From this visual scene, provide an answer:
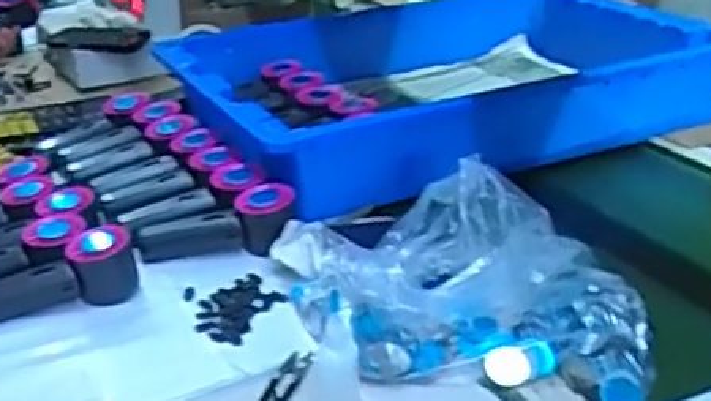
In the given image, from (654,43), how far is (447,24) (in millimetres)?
297

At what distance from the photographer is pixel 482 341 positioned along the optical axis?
0.730 m

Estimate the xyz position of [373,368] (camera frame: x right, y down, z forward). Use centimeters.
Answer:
(1.4, 12.8, 71.5)

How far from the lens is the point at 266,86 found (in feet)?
3.984

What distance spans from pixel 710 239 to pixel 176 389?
1.927 feet

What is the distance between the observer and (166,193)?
967mm

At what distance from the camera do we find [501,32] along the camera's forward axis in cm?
143.1

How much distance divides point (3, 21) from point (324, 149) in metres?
0.675

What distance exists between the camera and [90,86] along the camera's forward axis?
1.400m

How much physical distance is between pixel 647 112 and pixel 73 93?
817 mm

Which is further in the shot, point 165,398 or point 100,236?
point 100,236

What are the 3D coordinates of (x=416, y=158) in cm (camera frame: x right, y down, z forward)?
(6.4, -4.4, 99.3)

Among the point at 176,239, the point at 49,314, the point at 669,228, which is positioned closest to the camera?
the point at 49,314

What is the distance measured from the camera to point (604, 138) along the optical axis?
1.110 m

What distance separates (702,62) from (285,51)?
53.6 centimetres

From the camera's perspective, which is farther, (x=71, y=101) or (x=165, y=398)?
(x=71, y=101)

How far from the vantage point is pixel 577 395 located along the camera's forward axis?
70.1 cm

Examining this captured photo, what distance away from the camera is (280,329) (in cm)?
79.2

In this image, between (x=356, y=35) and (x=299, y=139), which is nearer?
(x=299, y=139)

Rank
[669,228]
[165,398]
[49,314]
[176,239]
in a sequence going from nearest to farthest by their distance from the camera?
[165,398] < [49,314] < [176,239] < [669,228]

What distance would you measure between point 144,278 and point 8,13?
648 mm

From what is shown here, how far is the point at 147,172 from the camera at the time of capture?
1.021 m

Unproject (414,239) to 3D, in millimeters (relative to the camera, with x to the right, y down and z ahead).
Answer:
(53, 35, 843)
